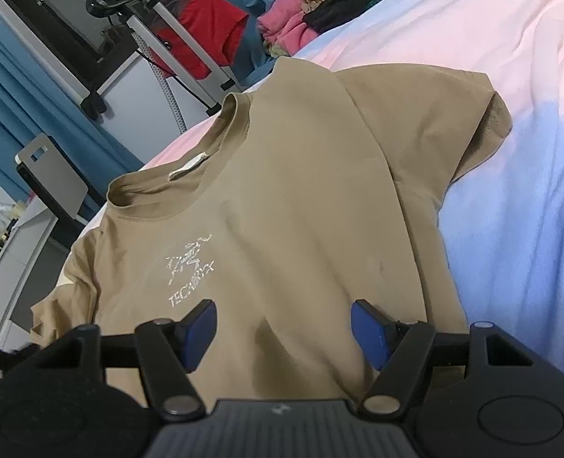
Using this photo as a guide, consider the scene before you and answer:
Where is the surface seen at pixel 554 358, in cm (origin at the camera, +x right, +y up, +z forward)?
(10.7, -5.2, 9.6)

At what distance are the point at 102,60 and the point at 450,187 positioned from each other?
6.082ft

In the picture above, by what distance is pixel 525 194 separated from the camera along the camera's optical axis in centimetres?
14.0

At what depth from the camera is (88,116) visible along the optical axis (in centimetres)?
147.2

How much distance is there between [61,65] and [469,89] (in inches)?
75.18

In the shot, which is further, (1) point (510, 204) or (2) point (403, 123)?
(2) point (403, 123)

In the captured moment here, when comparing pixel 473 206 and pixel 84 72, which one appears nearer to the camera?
pixel 473 206

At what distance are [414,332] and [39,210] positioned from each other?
5.296 feet

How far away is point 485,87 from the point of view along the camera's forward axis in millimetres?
190

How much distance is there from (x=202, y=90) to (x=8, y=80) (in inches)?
48.64

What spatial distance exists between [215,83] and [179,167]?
814mm

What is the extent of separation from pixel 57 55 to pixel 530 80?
199.3 cm

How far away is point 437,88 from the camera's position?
0.20 metres

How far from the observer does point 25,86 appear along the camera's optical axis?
4.075ft

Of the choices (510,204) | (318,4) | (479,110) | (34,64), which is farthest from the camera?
(34,64)

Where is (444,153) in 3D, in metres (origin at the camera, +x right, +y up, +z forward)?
(0.098, 0.046, 0.186)

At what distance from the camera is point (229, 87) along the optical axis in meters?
1.10

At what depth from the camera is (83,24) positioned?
4.477 ft

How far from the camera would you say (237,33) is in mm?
993

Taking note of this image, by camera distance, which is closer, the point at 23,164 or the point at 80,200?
the point at 23,164

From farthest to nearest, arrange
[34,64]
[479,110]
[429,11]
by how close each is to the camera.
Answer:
1. [34,64]
2. [429,11]
3. [479,110]

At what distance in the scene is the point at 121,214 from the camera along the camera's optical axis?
385mm

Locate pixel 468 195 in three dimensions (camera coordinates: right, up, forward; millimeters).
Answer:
(101, 18, 166)
